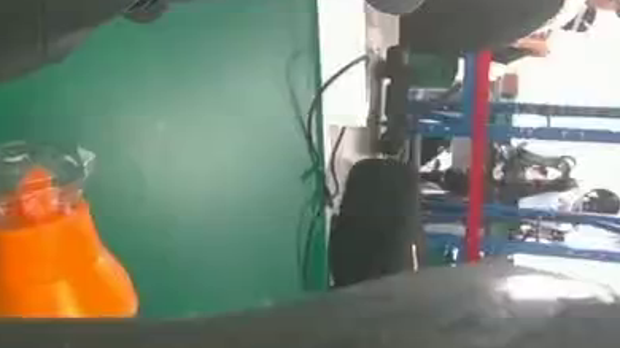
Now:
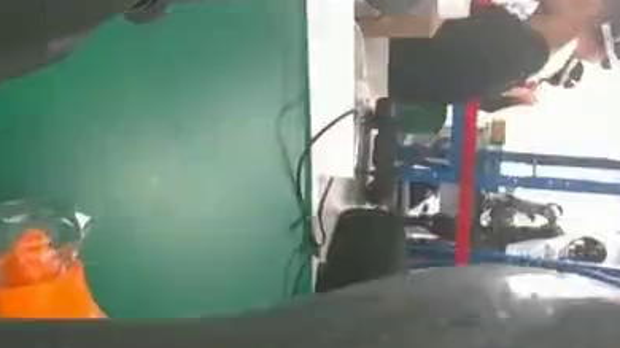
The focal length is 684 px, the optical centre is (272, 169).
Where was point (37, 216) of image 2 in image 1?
[39, 155]
